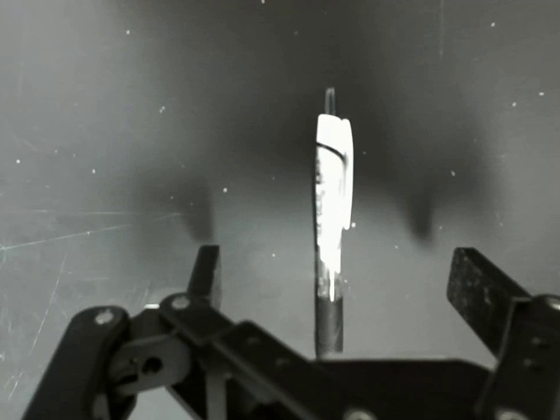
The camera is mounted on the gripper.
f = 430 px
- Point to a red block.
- There isn't a red block in this view.
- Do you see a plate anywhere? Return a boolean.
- False
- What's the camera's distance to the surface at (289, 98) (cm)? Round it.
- Roughly 17cm.
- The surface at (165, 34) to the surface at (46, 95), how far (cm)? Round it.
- They're about 5cm apart.
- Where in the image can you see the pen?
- (331, 205)
